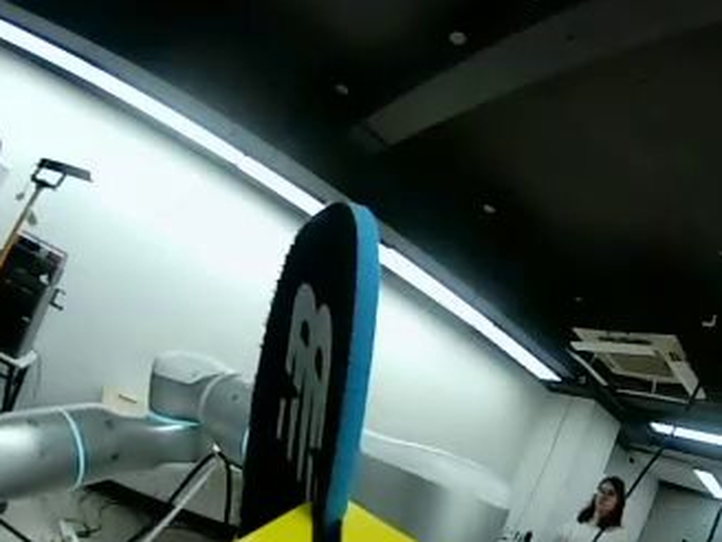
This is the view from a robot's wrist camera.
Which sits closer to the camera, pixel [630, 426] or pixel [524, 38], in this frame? Pixel [524, 38].
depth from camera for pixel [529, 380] 4.60m.
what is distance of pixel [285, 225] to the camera 3.42m.
